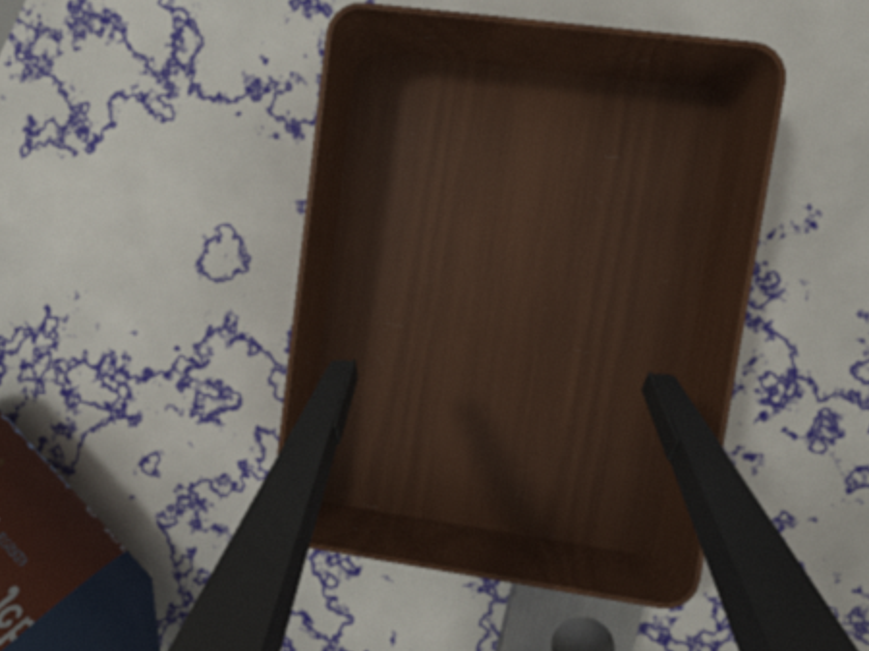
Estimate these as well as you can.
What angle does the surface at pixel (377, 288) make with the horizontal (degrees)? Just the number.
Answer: 0
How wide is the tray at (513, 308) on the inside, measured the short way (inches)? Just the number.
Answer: 6.5
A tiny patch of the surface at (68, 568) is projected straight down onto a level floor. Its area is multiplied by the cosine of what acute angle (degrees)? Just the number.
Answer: 74
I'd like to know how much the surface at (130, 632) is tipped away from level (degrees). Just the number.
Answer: 84
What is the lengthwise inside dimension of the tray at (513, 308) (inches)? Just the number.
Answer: 8.2
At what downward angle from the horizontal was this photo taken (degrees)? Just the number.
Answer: 83
